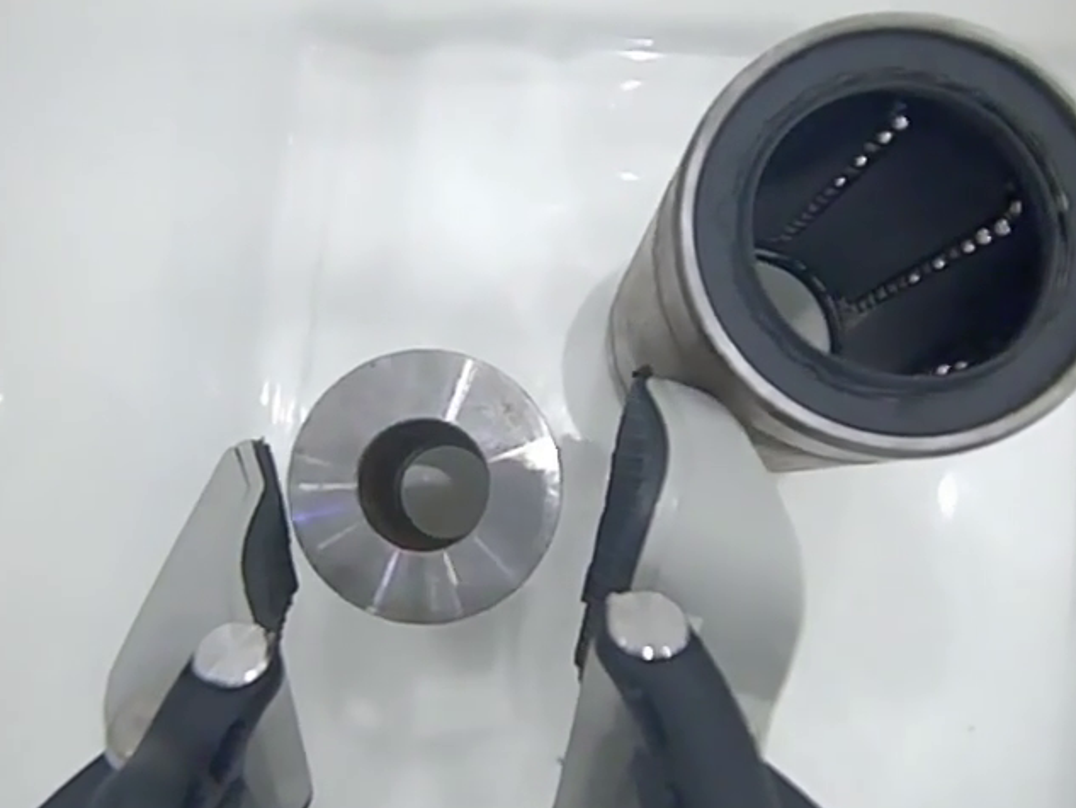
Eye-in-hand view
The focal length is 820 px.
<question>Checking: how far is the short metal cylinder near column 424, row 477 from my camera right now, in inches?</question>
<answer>I'd estimate 4.3 in.</answer>
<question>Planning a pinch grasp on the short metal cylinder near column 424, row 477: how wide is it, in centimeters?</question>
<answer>3.7 cm wide.</answer>
